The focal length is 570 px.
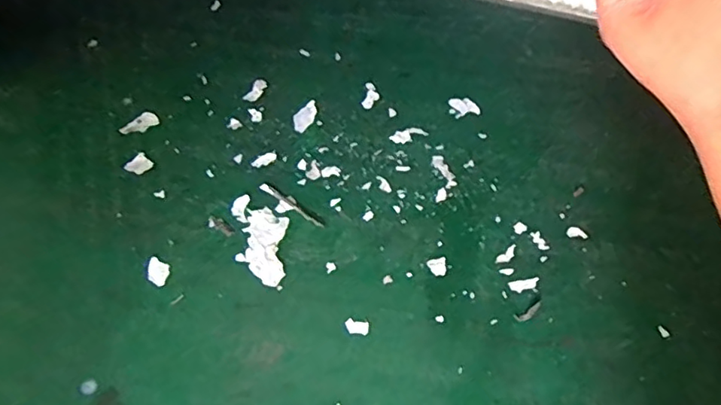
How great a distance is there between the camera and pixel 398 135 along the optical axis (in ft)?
2.591

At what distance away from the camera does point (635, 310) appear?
0.656 m

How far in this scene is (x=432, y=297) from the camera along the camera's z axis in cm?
65.6

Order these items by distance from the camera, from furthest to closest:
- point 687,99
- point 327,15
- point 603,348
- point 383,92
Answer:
point 327,15
point 383,92
point 603,348
point 687,99

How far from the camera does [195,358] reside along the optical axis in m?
0.612

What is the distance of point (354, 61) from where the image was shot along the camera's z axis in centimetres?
86.5

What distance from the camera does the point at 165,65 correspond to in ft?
2.782

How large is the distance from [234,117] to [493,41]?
421 millimetres

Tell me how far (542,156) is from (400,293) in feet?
0.948

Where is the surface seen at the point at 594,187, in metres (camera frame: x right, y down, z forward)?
(0.308, -0.020, 0.745)

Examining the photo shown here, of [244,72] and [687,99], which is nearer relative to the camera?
[687,99]

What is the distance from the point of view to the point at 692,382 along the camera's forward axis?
60.9cm

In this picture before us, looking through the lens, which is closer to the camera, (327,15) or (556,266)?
(556,266)

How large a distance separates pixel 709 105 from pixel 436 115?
537 mm

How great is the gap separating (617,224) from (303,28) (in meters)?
0.550

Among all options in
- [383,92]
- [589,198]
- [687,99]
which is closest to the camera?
[687,99]

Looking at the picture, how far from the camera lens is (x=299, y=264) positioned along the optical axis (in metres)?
0.680

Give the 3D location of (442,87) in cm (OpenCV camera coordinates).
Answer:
(12.2, -17.1, 84.1)

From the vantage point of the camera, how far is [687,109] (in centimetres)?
29.3

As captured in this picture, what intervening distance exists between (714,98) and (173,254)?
58.0cm

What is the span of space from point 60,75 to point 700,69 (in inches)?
33.08

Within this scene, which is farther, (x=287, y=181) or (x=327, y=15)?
(x=327, y=15)

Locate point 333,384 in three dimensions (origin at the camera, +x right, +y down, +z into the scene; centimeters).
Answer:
(-2.9, 19.4, 60.2)
